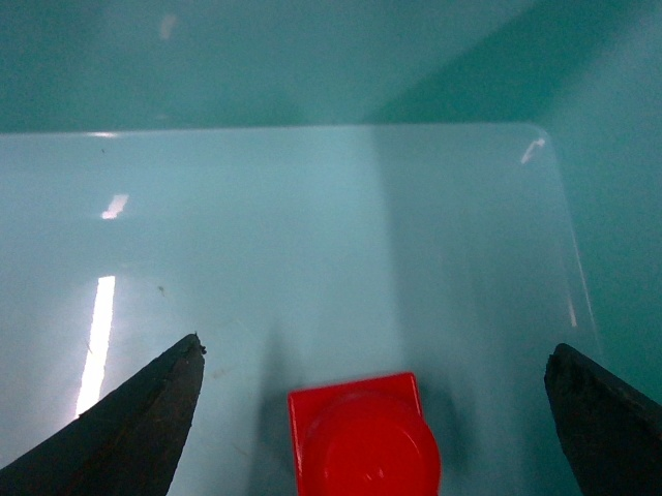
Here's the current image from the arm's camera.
Wrist camera view: which way, up or down, to aim the gripper at the red block at column 362, row 439?
(A) up (B) down
(B) down
Could you estimate how far the blue box at column 311, row 228 is from the fingertips of the gripper?
(A) 58 mm (B) 120 mm
(A) 58 mm
i need the depth for the red block at column 362, row 439
(A) 104 mm (B) 273 mm (C) 168 mm (D) 64 mm
(A) 104 mm
